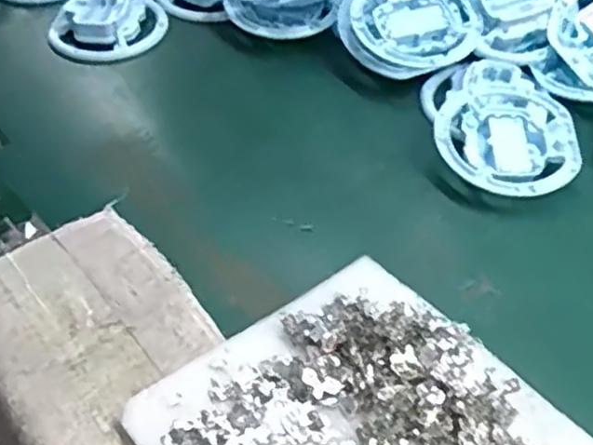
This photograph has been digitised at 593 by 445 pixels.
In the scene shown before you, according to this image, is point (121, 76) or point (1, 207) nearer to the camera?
point (1, 207)

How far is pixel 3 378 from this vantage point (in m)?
0.397

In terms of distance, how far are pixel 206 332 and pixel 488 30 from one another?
357 millimetres

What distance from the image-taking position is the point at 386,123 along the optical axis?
1.887 ft

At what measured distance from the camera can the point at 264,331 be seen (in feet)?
1.347

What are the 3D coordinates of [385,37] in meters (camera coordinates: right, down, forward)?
(0.074, -0.150, 0.592)

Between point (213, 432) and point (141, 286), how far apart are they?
0.122m

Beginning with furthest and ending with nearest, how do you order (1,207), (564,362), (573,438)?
1. (1,207)
2. (564,362)
3. (573,438)

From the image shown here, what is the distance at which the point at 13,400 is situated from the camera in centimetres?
38.6

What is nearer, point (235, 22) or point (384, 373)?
point (384, 373)

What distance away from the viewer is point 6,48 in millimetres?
673

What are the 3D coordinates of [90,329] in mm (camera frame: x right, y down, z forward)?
(-124, 65, 419)

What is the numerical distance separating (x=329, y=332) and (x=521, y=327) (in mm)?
138

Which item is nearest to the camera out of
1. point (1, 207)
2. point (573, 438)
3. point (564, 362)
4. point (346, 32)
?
point (573, 438)

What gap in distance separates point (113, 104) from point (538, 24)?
1.183 ft

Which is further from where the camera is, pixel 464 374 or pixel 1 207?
pixel 1 207

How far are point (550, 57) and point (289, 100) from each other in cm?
22.3

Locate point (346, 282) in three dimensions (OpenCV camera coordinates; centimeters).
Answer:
(3.2, 3.8, 43.3)

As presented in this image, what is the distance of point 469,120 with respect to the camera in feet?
1.769

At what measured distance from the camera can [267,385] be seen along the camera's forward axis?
37.8 cm

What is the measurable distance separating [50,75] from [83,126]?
90 mm

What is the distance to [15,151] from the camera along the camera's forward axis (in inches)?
21.97

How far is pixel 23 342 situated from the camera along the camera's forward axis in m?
0.412
